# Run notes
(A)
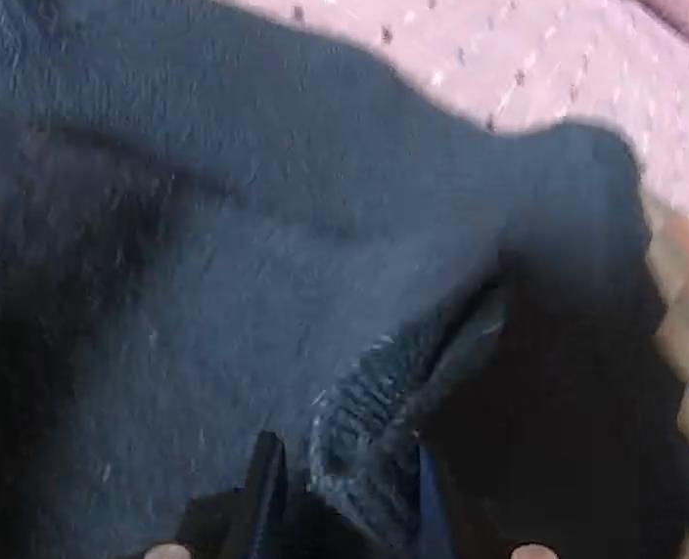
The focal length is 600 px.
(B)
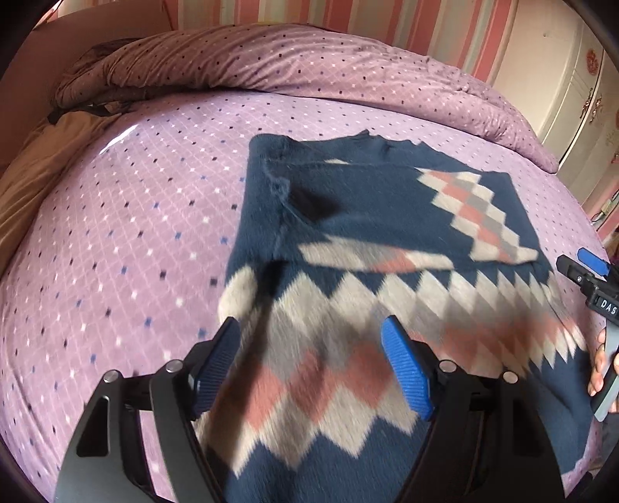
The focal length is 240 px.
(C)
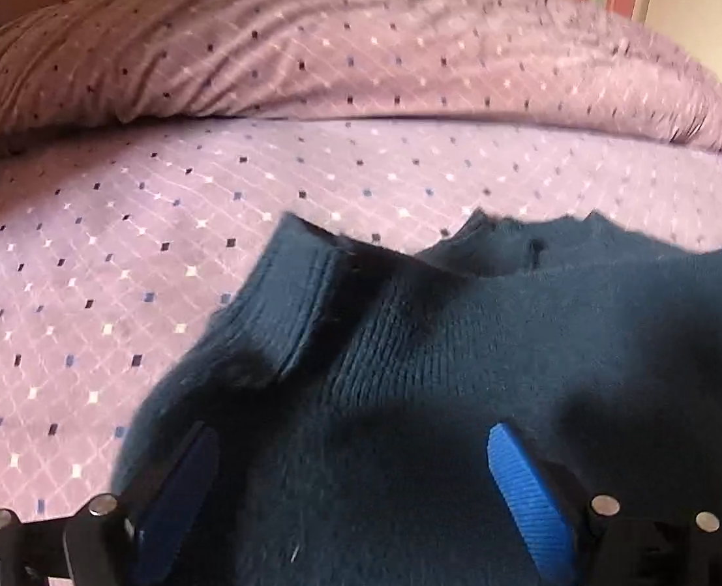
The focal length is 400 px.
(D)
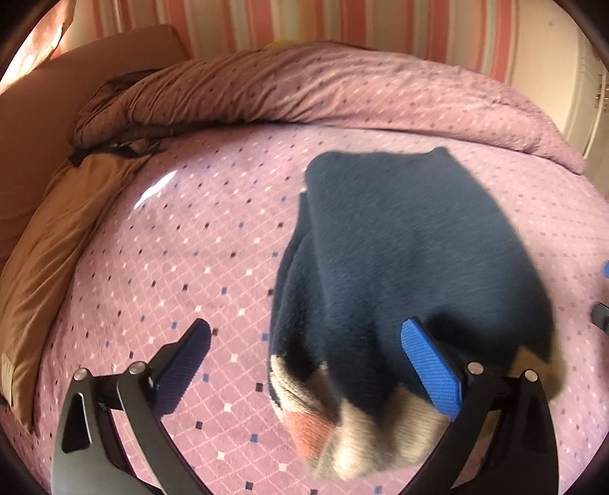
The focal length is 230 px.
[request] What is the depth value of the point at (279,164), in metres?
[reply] 0.383 m
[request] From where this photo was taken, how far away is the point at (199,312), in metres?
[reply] 0.227 m
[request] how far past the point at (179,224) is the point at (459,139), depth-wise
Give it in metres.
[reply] 0.135 m
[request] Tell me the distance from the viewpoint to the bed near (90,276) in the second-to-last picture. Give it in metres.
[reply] 0.255 m
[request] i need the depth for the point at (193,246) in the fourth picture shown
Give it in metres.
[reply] 0.286 m
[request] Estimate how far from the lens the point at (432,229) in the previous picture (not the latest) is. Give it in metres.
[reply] 0.298 m
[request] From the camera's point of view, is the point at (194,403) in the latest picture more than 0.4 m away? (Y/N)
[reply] N
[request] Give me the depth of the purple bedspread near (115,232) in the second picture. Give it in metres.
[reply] 0.216 m
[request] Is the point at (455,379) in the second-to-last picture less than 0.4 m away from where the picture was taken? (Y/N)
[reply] Y
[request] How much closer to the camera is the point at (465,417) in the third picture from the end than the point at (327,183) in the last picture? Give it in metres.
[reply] 0.177 m
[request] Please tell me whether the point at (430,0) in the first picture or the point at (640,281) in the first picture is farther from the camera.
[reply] the point at (430,0) in the first picture
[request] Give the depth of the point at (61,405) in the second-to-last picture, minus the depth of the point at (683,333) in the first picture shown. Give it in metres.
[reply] -0.095 m
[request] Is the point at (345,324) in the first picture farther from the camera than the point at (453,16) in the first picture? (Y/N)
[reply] N
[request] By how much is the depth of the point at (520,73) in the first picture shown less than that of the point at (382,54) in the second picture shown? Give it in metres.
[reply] 0.135 m
